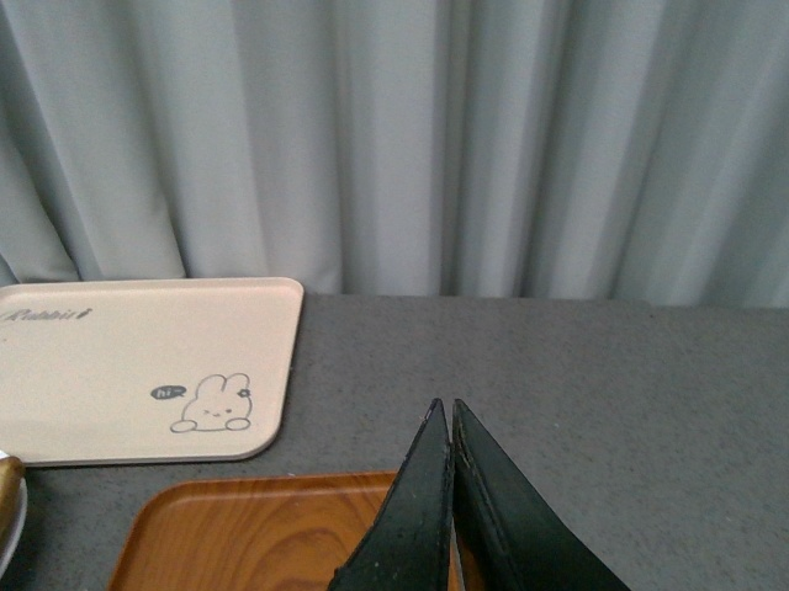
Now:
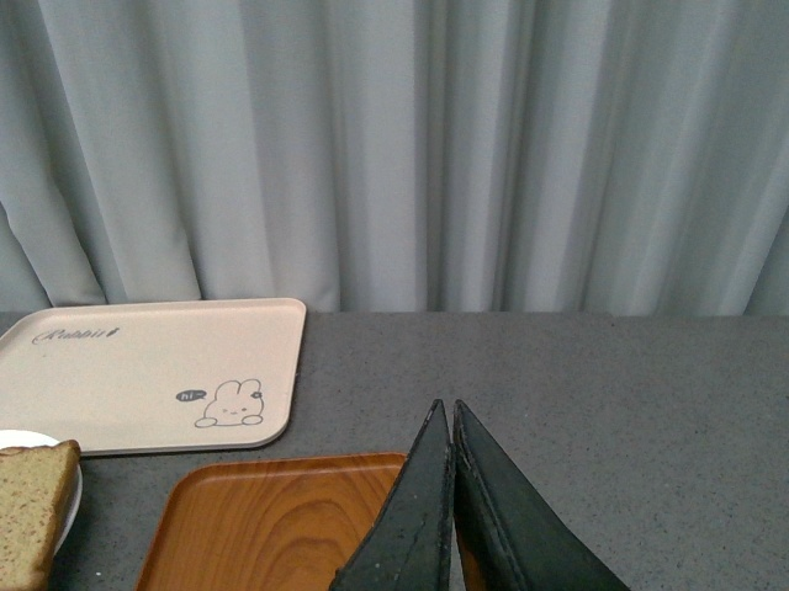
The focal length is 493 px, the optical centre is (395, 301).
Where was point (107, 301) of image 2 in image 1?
[80, 276]
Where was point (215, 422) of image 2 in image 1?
[194, 427]
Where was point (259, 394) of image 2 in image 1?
[247, 392]
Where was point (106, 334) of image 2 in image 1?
[76, 316]
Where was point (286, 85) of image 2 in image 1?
[281, 25]
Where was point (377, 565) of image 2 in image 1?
on the gripper
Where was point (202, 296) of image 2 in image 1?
[186, 272]
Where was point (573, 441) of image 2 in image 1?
[614, 459]
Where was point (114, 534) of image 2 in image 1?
[64, 570]
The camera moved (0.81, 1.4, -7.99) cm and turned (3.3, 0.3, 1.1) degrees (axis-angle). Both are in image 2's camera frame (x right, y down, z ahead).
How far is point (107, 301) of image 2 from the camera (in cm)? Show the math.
Match in image 1: (80, 276)
Lens distortion: small
Corrected for the turn = (80, 276) rotated by (-3.3, -0.3, -1.1) degrees = (76, 310)
Disparity in x = 76 − 107 = -31 px
Pixels from centre = 76 − 395 = -319 px
Depth = (focal length × move right − pixels from centre × move ahead) ÷ disparity = (493 × 0.81 − (-319) × (-7.99)) ÷ (-31) = (399.33 − 2548.81) ÷ (-31) = -2149.48 ÷ (-31) = 69.3 cm
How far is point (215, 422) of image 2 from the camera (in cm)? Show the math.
Match in image 1: (194, 427)
Lens distortion: small
Corrected for the turn = (194, 427) rotated by (-3.3, -0.3, -1.1) degrees = (190, 462)
Disparity in y = 462 − 422 = 40 px
Pixels from centre = 462 − 301 = 161 px
Depth = (focal length × move down − pixels from centre × move ahead) ÷ disparity = (493 × 1.4 − 161 × (-7.99)) ÷ 40 = (690.2 − (-1286.39)) ÷ 40 = 1976.59 ÷ 40 = 49.4 cm
